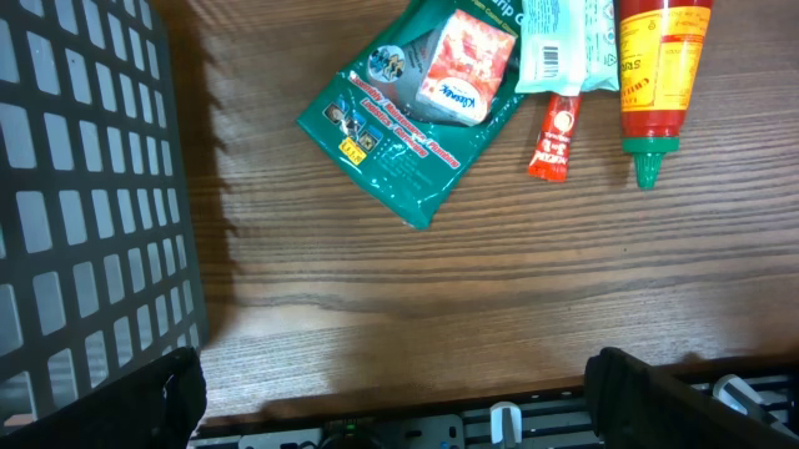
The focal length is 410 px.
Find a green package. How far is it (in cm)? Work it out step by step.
Location: (408, 112)
Opposite edges: (372, 41), (494, 135)
Size in pixels = √((494 − 372)² + (135 − 41)²) = 154 px
Real size ≈ 12.5 cm
Depth = focal length × real size / size in pixels = 410 × 12.5 / 154 = 33.3 cm
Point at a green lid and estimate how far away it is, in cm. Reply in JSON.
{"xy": [647, 149], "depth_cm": 32.3}
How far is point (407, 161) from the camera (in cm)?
33.5
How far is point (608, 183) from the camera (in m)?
0.36
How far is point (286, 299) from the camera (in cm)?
36.9
